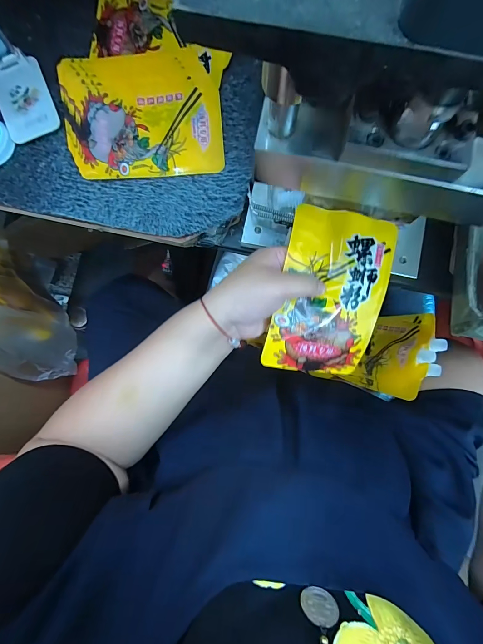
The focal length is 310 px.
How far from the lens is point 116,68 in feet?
1.31

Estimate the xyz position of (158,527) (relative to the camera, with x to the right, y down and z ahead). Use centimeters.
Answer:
(-6.0, 14.9, 22.6)

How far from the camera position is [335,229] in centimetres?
33.1

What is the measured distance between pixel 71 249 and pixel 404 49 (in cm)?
111.8

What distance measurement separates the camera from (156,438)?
356 mm

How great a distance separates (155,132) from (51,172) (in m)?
0.14

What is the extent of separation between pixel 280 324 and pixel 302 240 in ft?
0.30

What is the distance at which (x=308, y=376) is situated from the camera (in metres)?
0.48

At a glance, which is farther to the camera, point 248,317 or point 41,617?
point 248,317

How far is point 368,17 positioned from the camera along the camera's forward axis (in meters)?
0.11

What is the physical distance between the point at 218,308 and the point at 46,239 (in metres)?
0.92

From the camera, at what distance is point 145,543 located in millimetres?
213

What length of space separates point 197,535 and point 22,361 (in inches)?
25.18

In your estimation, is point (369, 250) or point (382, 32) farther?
point (369, 250)

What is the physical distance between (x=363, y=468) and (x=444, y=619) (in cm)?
14.6

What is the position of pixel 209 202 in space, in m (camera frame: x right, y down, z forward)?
(-0.040, -0.148, 0.387)

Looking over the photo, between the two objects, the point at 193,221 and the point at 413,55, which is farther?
the point at 193,221

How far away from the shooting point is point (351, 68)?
0.403 feet

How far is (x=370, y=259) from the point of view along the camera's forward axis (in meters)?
0.33

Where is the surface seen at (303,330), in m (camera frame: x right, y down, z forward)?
(0.065, 0.009, 0.329)

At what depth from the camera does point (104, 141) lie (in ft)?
1.28

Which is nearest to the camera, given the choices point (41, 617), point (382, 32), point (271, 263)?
point (382, 32)

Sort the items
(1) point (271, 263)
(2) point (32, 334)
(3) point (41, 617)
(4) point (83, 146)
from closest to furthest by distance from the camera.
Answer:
1. (3) point (41, 617)
2. (1) point (271, 263)
3. (4) point (83, 146)
4. (2) point (32, 334)
